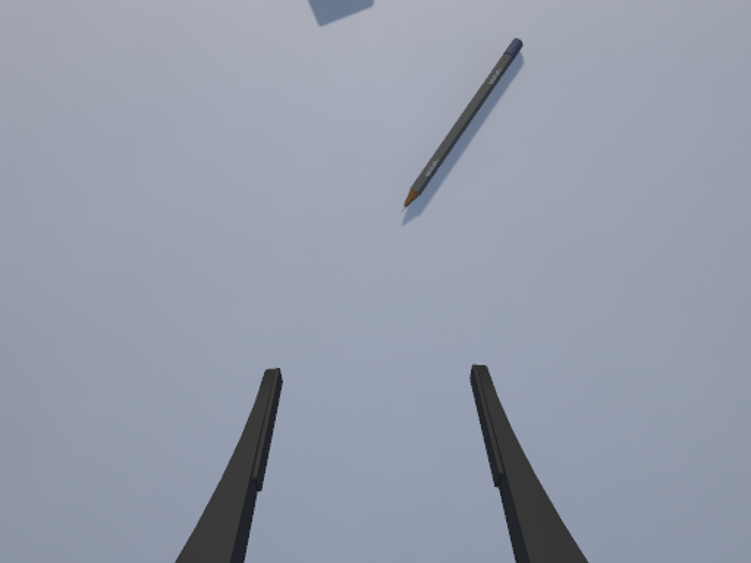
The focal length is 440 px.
How far forward of the tool tip is the pencil at (464,120), along the tool axis (inches)? Answer in JSON. Answer: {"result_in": 7.2}
Does aligning the hand with the pencil at (464,120) involve moving right? Answer in JSON. Answer: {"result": true}
Which is closer to the manipulator's fingertips, the point at (88,349) or the point at (191,384)? Answer in JSON. Answer: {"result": "point at (191,384)"}
Test item: indicate whether the point at (175,24) is located left or right of the gripper. Answer in JSON. Answer: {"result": "left"}
What's the camera depth reading for the point at (175,24) (inches)? Answer in JSON. Answer: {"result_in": 11.7}
